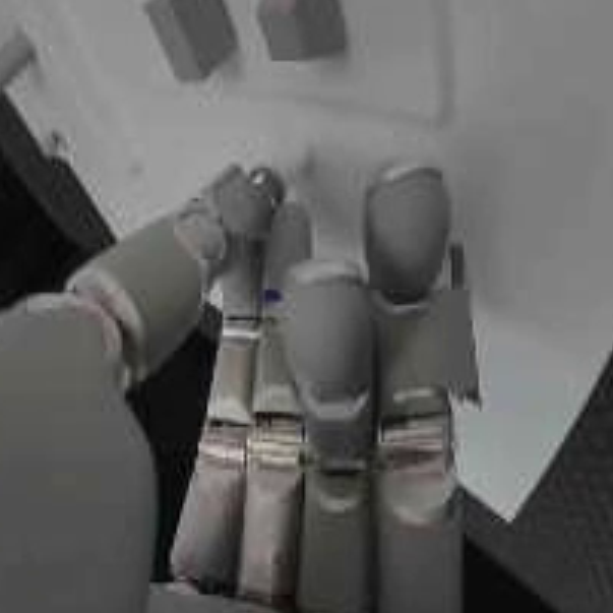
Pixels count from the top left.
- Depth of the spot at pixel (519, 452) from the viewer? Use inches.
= 6.5
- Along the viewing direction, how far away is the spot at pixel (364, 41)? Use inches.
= 3.6
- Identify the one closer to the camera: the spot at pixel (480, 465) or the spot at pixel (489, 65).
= spot at pixel (489, 65)
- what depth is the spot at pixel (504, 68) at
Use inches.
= 3.2
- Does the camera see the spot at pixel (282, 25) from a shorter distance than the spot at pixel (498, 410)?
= Yes
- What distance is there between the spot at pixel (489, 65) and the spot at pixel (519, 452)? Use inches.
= 5.0
